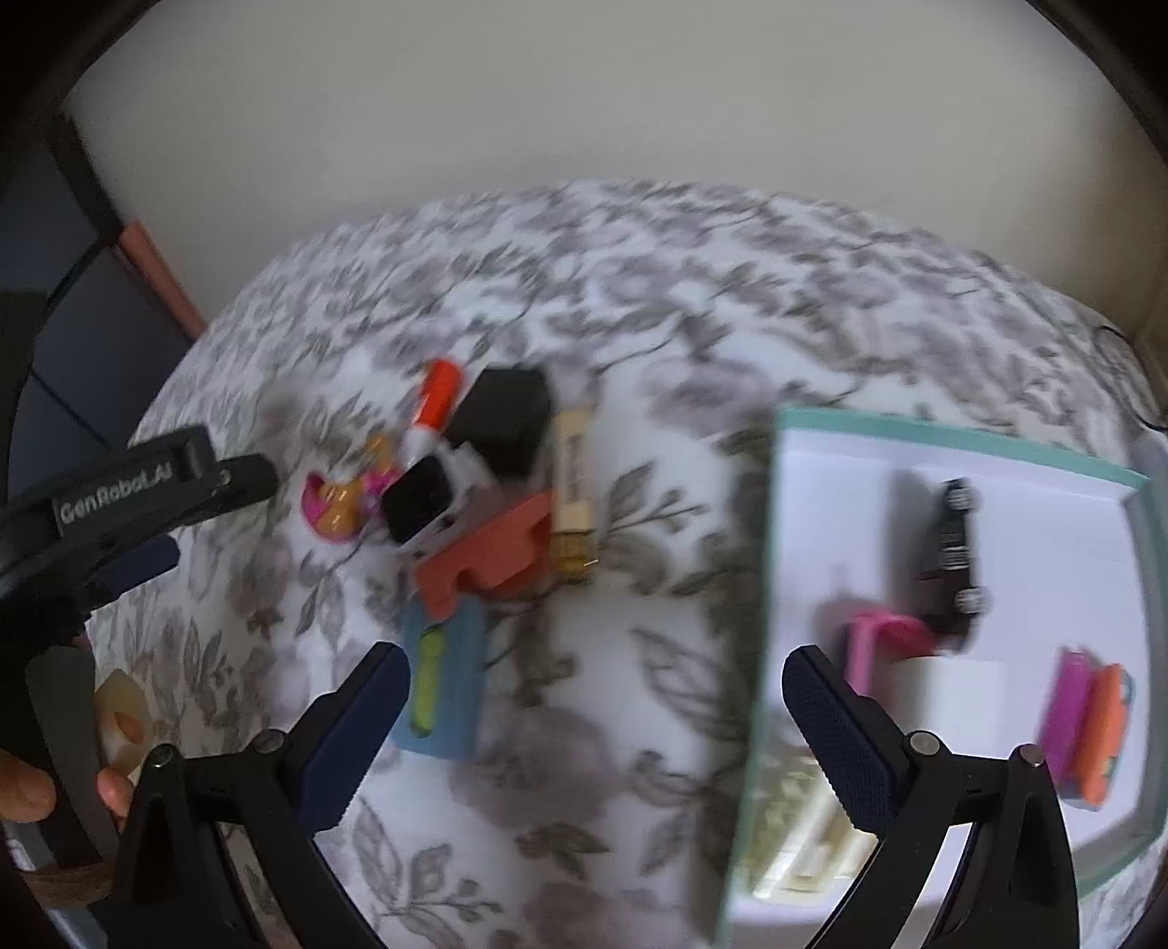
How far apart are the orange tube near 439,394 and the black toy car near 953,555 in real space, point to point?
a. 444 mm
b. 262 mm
b
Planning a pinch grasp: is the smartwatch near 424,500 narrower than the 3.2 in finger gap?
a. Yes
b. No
a
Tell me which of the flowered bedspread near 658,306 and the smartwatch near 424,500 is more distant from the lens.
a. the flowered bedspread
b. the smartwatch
a
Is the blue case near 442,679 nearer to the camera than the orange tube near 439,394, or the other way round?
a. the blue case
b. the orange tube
a
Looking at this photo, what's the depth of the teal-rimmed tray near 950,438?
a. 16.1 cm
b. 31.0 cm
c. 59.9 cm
a
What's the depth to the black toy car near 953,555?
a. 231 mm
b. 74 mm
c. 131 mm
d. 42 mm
c
